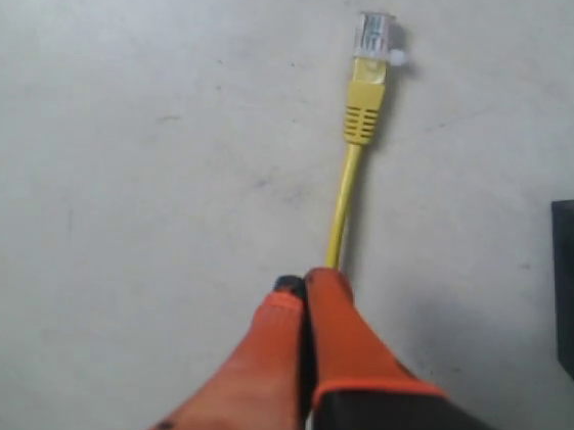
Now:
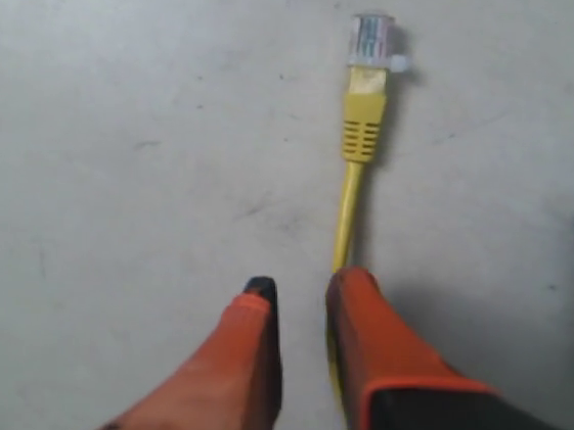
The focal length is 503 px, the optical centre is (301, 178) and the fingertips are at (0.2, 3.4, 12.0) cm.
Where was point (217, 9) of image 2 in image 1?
[237, 2]
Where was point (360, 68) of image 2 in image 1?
[363, 60]
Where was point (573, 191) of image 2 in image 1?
[548, 180]
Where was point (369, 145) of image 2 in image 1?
[368, 129]
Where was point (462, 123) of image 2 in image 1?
[454, 113]
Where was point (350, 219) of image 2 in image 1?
[348, 194]
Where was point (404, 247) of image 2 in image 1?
[395, 223]
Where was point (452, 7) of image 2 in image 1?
[450, 9]
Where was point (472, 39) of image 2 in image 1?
[466, 38]
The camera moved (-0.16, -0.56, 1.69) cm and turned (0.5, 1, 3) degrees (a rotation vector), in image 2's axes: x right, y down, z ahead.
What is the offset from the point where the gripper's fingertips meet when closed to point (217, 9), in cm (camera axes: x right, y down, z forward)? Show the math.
Match in image 1: (237, 2)
Lens distortion: small
Without the rotation = (237, 2) rotated by (-0.5, -1, -3) degrees = (219, 10)
Shift in x = 219 − 217 = 2 px, too small to triangulate
Estimated depth ≈ 14.9 cm
Right of the camera = (x − centre x) × depth ÷ focal length = (217 − 301) × 14.9 ÷ 503 = -2.5 cm
Down from the camera = (y − centre y) × depth ÷ focal length = (9 − 178) × 14.9 ÷ 503 = -5.0 cm
From the fingertips = (right, down, depth) − fingertips = (-2.5, -5.0, 14.9) − (0.2, 3.4, 12.0) = (-2.7, -8.4, 2.9) cm
Between the fingers? no
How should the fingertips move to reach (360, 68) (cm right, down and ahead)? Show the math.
Match in image 1: (363, 60)
Lens distortion: small
Without the rotation = (363, 60) rotated by (-0.5, -1, -3) degrees = (348, 62)
Shift in x = 348 − 360 = -12 px
Pixels from centre = 348 − 301 = 47 px
Depth = (focal length × move right − pixels from centre × move ahead) ÷ shift = (503 × (-0.16) − 47 × 1.69) ÷ (-12) = (-80.48 − 79.43) ÷ (-12) = -159.91 ÷ (-12) = 13.3 cm
Right of the camera = (x − centre x) × depth ÷ focal length = (360 − 301) × 13.3 ÷ 503 = 1.6 cm
Down from the camera = (y − centre y) × depth ÷ focal length = (68 − 178) × 13.3 ÷ 503 = -2.9 cm
From the fingertips = (right, down, depth) − fingertips = (1.6, -2.9, 13.3) − (0.2, 3.4, 12.0) = (1.4, -6.3, 1.3) cm
Between the fingers? no
